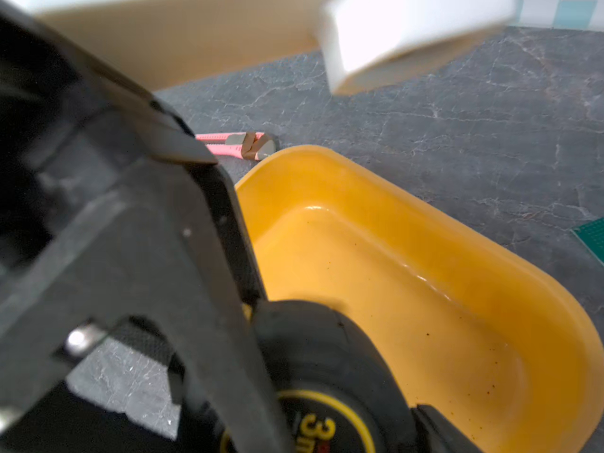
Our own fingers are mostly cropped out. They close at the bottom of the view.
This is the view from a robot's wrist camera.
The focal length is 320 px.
### Is the separation between the shallow yellow-orange tub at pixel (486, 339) and the tool tip below 350mm?
yep

